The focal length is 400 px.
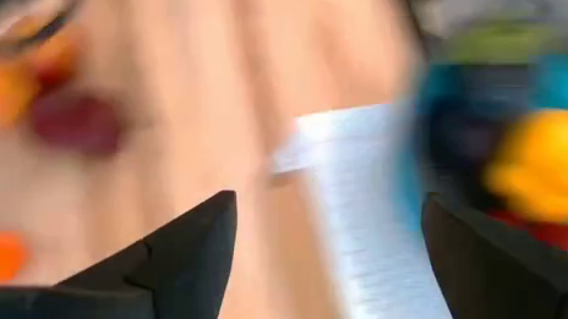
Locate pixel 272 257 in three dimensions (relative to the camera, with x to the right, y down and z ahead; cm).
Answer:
(-1.1, 9.5, 39.5)

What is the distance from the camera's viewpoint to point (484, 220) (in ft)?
0.280

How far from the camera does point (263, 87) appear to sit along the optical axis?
1.439 feet

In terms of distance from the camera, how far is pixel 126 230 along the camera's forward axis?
373 mm

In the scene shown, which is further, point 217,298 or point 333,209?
point 333,209

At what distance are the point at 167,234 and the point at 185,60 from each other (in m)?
0.377

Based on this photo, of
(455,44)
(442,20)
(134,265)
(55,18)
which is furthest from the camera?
(442,20)

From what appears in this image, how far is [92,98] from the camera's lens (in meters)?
0.341

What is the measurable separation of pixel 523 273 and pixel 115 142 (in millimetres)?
345

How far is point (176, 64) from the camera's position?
0.424 metres

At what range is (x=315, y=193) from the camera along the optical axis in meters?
0.420

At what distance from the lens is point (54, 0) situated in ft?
1.353

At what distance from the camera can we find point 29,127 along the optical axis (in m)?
0.337

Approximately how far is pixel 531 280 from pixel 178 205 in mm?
354

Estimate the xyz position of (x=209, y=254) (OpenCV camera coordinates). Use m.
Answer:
(-0.015, 0.020, 0.084)

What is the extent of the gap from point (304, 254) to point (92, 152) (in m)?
0.219

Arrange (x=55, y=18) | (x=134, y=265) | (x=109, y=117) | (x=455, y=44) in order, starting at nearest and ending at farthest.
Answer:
(x=134, y=265), (x=455, y=44), (x=109, y=117), (x=55, y=18)

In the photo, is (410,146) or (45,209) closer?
(410,146)

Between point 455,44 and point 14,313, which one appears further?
point 455,44

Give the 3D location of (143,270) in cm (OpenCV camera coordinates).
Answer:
(-2.2, 1.8, 6.5)

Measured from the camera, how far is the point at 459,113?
254 millimetres

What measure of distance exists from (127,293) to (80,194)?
1.173 feet
